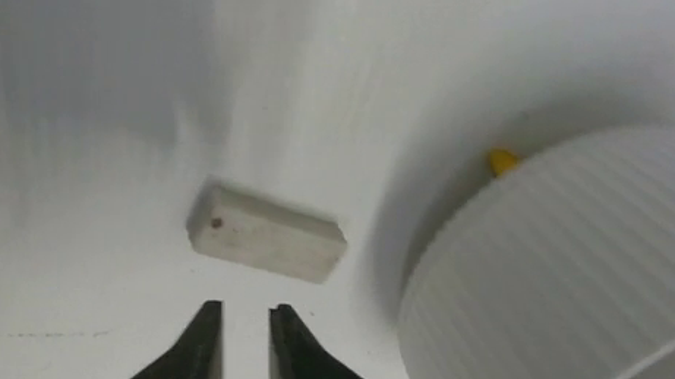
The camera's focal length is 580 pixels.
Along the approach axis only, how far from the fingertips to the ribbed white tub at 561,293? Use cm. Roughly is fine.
~1 centimeter
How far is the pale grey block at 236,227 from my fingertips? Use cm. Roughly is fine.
~5 centimeters
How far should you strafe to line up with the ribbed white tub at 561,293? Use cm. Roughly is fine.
right by 9 centimeters
